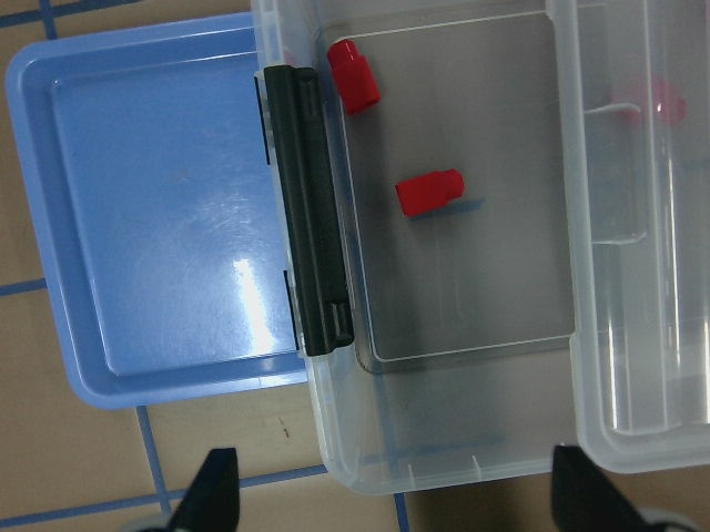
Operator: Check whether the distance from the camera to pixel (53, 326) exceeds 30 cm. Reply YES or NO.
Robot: YES
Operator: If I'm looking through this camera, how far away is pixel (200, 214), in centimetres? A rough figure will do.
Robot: 48 cm or so.
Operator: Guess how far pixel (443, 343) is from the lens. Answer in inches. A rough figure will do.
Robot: 20 in or so.
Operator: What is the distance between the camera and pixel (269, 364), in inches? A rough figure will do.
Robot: Estimated at 20 in.
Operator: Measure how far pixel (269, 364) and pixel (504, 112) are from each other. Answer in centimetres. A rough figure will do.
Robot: My estimate is 33 cm.
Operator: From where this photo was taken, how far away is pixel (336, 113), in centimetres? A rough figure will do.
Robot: Roughly 47 cm.
